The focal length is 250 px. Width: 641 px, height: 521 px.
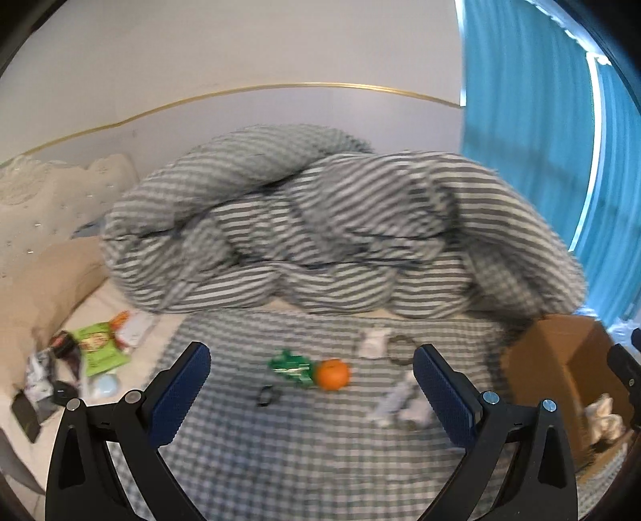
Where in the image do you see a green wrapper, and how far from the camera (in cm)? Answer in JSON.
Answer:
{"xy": [291, 367], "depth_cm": 39.2}

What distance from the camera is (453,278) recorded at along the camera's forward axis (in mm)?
461

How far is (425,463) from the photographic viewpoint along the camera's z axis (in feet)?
0.84

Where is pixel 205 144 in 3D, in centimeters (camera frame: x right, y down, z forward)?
(-20.5, -25.2, 40.1)

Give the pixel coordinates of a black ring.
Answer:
[267,397]

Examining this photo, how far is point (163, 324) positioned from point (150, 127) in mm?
1317

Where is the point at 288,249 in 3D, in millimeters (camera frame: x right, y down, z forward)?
(-48, -51, 511)

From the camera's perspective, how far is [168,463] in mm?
243

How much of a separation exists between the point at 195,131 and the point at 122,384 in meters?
1.29

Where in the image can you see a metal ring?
[399,349]

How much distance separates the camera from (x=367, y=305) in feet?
1.66

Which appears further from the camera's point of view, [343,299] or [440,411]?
[343,299]

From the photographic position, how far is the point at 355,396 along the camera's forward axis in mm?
367

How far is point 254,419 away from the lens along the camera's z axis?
0.33 m

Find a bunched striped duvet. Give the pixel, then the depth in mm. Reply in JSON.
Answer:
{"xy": [313, 232], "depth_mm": 468}

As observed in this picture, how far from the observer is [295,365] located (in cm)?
39.5

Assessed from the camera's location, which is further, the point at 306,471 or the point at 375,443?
the point at 375,443

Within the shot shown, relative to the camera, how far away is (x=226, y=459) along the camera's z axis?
270 mm

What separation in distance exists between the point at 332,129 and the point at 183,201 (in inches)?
14.21

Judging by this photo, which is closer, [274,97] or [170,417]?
[170,417]

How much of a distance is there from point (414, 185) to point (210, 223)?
39.2 cm
